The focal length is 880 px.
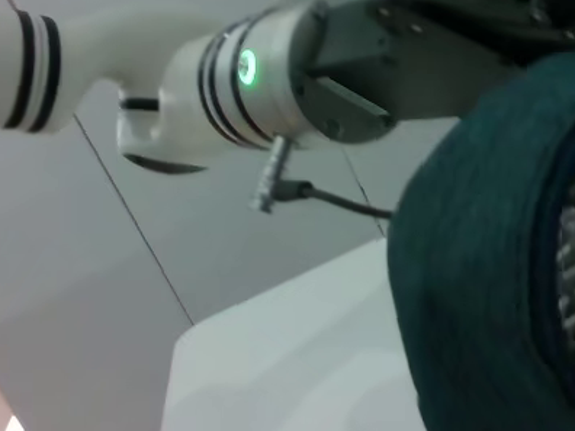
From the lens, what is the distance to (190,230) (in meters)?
1.352

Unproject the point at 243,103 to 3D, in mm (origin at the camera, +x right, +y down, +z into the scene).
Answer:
(-17, -44, 346)

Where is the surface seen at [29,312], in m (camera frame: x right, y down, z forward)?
(-0.397, 0.150, 1.397)

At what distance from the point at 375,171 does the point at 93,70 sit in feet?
2.507

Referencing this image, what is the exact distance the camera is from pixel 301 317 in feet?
2.068

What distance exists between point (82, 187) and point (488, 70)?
116.3 cm

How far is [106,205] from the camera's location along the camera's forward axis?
135.8 centimetres

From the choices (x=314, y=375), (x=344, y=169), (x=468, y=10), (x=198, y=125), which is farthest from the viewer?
(x=344, y=169)

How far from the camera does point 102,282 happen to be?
138.5 cm

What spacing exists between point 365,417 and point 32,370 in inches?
41.52

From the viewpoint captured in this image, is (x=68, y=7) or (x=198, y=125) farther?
(x=68, y=7)

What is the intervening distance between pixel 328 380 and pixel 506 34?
335 millimetres

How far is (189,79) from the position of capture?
382 millimetres

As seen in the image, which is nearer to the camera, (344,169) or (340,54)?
(340,54)

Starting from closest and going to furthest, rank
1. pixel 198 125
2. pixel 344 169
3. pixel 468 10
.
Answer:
pixel 468 10 → pixel 198 125 → pixel 344 169

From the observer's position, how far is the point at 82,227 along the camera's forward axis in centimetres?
136.9

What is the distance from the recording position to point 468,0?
22.3cm

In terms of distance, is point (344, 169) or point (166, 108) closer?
point (166, 108)

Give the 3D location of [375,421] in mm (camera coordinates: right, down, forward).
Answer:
(46, 108, 458)

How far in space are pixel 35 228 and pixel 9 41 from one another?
101.2 cm

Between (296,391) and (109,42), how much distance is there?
235mm

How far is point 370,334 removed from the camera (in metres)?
0.554

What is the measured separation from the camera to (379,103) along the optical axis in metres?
0.313
